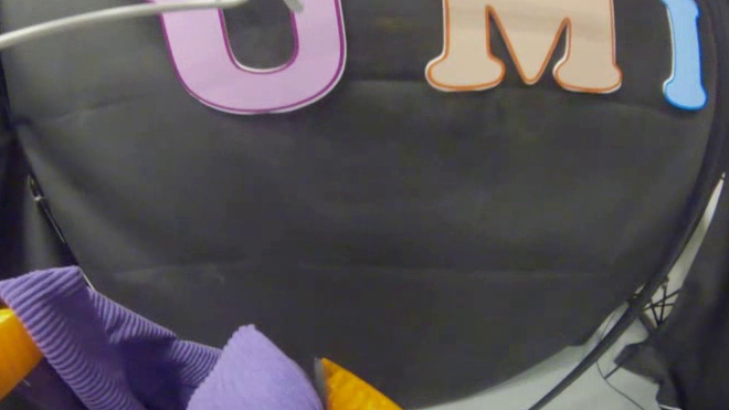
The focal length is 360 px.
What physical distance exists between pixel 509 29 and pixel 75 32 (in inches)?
25.48

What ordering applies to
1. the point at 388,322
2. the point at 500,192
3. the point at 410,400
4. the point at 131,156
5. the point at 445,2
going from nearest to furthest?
the point at 445,2, the point at 131,156, the point at 500,192, the point at 388,322, the point at 410,400

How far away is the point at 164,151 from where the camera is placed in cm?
46.4

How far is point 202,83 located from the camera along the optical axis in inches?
17.27

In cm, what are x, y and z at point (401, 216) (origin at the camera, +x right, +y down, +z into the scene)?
(5.9, 1.9, 55.4)

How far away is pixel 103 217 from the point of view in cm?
47.1

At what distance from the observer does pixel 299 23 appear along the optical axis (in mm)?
412

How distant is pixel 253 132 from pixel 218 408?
463mm

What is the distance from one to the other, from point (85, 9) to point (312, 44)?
1.286 ft

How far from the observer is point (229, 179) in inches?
20.33

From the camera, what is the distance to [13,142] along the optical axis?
1.208 feet

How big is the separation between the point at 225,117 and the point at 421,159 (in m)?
0.295

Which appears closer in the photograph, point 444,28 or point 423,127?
point 444,28

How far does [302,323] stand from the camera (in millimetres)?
646

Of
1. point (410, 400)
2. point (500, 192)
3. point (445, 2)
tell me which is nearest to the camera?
point (445, 2)

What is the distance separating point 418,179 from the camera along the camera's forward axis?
0.529 meters

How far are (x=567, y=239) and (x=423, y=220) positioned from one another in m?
0.294

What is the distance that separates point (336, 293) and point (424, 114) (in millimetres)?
373

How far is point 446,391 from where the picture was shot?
0.845 meters

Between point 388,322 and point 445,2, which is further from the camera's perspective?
point 388,322

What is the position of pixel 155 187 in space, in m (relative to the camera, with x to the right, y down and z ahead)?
(-0.327, -0.035, 0.487)

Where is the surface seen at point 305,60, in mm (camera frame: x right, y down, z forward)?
(-73, -225, 442)

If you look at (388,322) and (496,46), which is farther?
(388,322)
